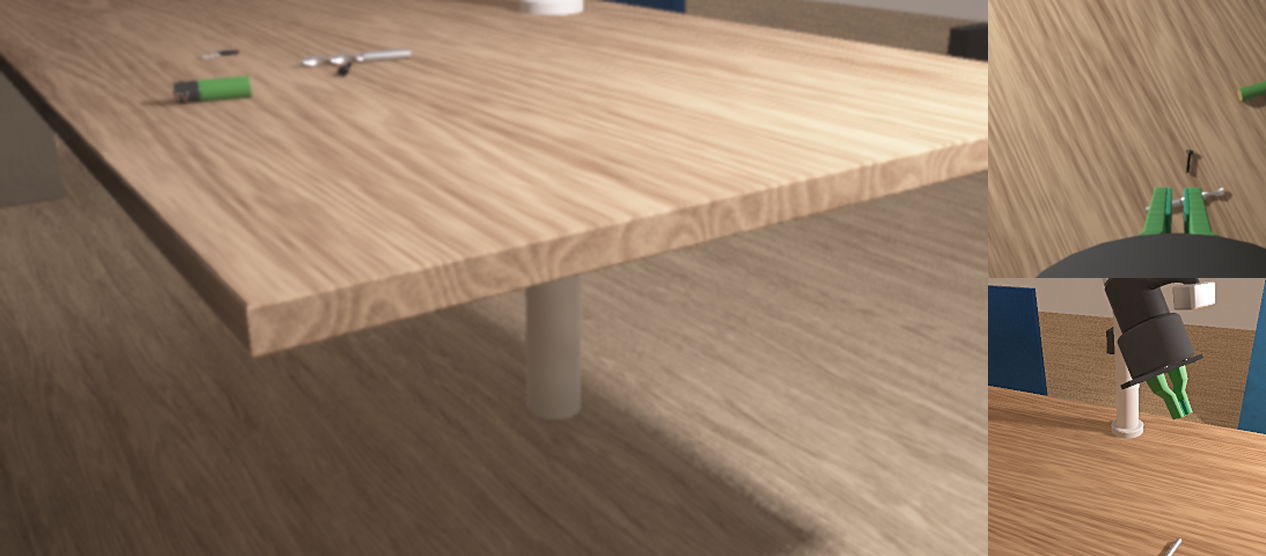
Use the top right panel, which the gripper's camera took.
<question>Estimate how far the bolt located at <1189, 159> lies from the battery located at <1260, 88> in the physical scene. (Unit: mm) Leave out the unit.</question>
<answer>157</answer>
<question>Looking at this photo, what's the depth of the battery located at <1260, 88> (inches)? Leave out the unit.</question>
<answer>15</answer>
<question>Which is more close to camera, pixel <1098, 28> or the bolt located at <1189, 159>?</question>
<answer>bolt located at <1189, 159></answer>
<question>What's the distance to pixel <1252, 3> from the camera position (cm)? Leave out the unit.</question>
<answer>43</answer>
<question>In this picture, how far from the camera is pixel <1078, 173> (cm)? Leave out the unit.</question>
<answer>44</answer>
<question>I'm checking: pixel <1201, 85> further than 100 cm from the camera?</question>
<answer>No.</answer>
